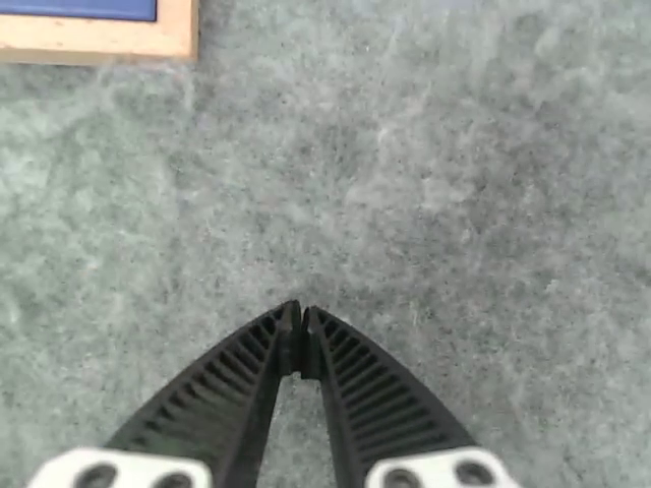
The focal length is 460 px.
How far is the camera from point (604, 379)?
14.4cm

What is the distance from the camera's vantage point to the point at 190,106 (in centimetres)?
13.7

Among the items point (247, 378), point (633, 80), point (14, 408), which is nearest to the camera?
point (247, 378)

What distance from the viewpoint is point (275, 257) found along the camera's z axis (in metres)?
0.136

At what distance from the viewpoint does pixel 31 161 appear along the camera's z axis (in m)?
0.130

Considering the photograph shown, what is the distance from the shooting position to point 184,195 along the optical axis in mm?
134

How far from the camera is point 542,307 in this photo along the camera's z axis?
0.144 meters

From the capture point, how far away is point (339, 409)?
0.090m

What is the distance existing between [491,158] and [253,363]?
0.098 metres

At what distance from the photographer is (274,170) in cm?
13.8

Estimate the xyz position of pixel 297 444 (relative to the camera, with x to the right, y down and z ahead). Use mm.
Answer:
(-11, 57, 131)

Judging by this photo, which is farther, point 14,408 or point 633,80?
point 633,80

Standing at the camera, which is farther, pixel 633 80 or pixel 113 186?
pixel 633 80

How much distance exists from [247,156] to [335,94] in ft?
0.110

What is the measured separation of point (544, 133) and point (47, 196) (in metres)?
0.152

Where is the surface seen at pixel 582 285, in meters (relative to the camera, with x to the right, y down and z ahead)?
(0.079, 0.013, 0.146)

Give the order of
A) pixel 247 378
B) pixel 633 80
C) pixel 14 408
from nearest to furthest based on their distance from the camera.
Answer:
pixel 247 378, pixel 14 408, pixel 633 80

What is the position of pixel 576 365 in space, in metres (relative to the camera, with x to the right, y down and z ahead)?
(0.075, 0.038, 0.143)

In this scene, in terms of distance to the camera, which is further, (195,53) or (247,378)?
(195,53)

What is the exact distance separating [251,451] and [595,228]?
125 mm

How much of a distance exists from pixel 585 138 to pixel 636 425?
93 millimetres

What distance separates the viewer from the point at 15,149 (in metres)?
0.130

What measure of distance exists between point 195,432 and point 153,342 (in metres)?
0.055
